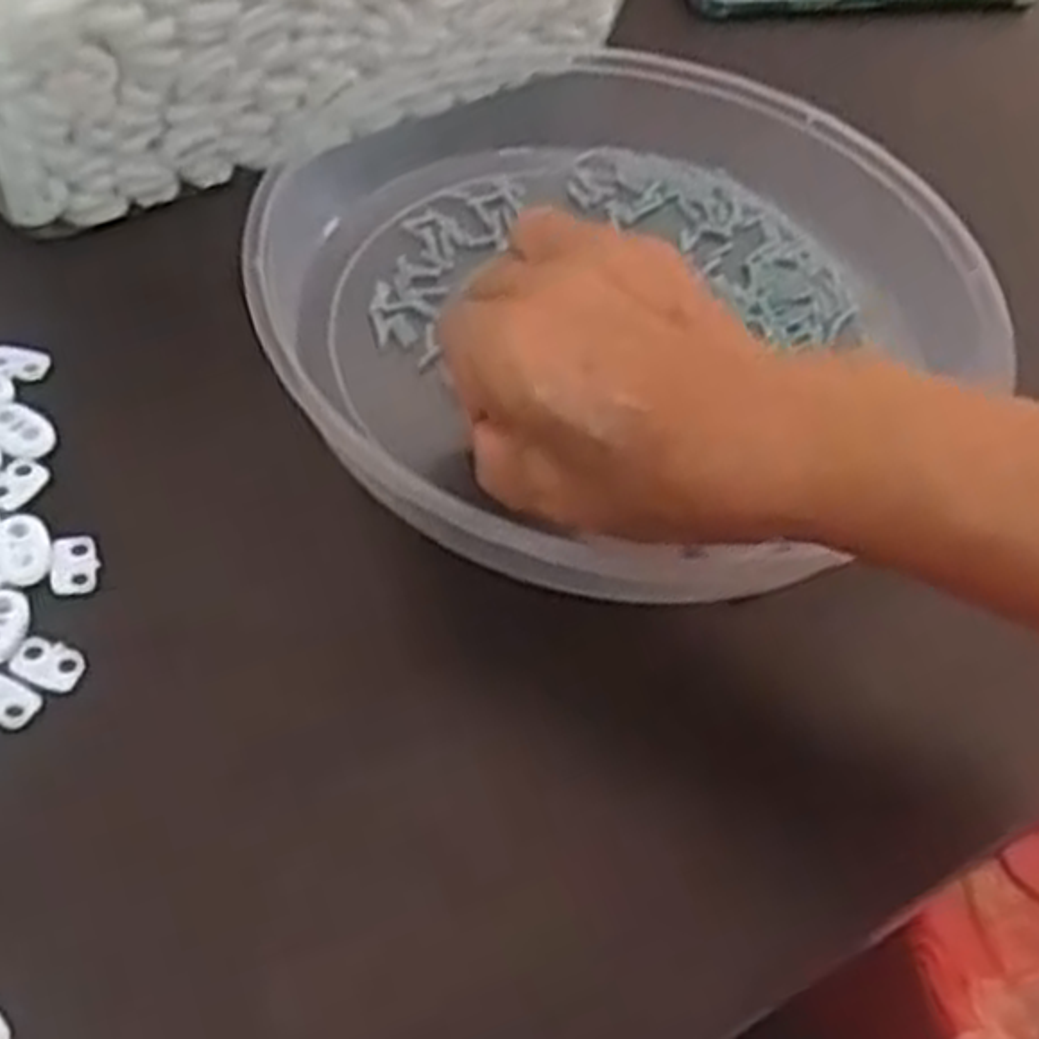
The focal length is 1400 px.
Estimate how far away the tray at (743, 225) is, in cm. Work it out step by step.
Edge pixels: (255, 323), (1013, 323)
Physical span ≈ 24.6 cm
Apparent span = 1013 − 255 = 758 px
Distance = focal length × physical span ÷ apparent span = 1400 × 24.6 ÷ 758 = 45.4 cm
